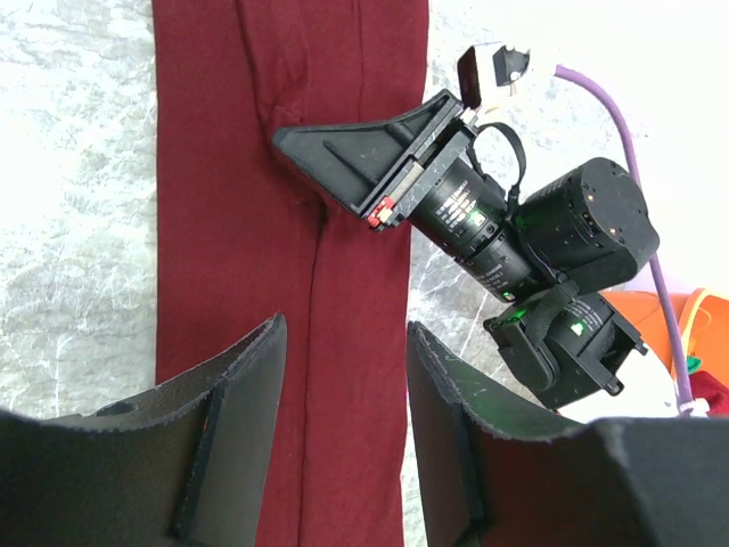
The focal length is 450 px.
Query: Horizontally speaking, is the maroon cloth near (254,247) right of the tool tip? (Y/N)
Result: N
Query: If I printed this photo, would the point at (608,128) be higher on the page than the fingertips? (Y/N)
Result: Y.
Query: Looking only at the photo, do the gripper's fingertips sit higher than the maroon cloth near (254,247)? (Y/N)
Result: N.
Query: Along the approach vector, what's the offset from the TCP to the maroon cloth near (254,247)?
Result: Close to 157 mm.
